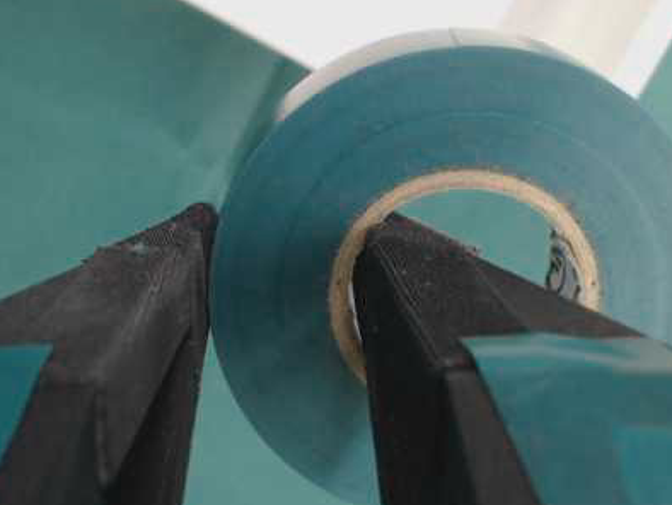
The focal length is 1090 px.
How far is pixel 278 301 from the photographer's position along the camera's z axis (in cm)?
14.8

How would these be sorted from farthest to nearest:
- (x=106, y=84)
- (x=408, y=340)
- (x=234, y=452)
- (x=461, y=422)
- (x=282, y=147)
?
(x=234, y=452), (x=106, y=84), (x=282, y=147), (x=408, y=340), (x=461, y=422)

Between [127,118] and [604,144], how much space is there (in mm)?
236

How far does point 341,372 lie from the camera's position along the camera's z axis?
151mm

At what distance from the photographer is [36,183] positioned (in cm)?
35.2

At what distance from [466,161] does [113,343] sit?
5.6 cm

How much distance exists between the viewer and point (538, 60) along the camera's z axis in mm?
134

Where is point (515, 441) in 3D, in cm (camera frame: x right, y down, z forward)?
(1.4, 1.5, 8.8)

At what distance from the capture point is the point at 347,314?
0.148m

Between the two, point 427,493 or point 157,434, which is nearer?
point 427,493

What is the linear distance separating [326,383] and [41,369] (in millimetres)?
61

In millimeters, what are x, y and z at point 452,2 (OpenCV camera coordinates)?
(38, -81, 351)

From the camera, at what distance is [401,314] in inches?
4.57

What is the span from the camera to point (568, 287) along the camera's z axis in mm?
147

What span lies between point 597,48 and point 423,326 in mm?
244

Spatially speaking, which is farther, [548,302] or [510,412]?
[548,302]

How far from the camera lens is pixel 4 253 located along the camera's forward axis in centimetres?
35.7

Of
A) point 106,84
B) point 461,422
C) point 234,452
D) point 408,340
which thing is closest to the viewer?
point 461,422

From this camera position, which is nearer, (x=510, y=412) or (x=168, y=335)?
(x=510, y=412)

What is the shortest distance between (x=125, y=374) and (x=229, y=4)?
22.1cm

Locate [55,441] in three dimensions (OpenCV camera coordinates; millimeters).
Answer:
(-22, 15, 86)

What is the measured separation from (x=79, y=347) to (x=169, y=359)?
0.067ft

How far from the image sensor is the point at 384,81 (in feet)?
0.446
